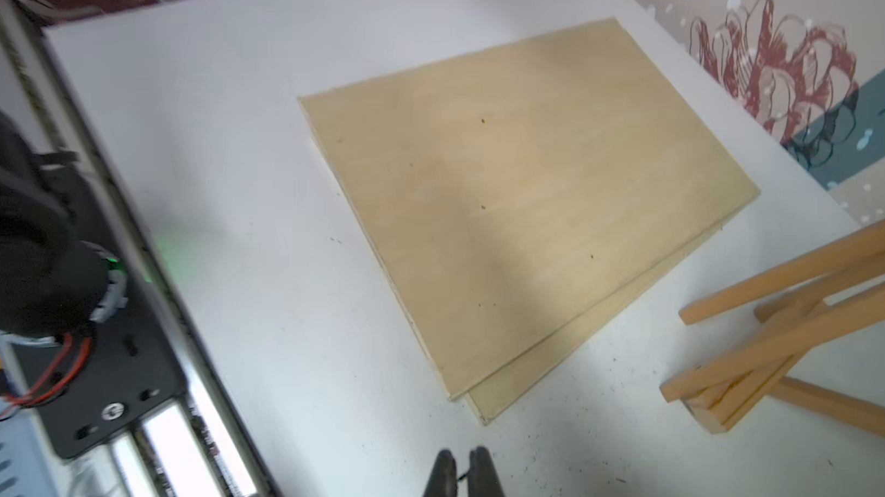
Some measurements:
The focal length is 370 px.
Would you mind estimating how wide the plywood sheet seen at <529, 168> is? Use inches. No need to be exact. roughly 12 inches
Tell me the distance from the viewpoint to the plywood sheet seen at <529, 168>. Use inches. No need to be exact. Approximately 15 inches.
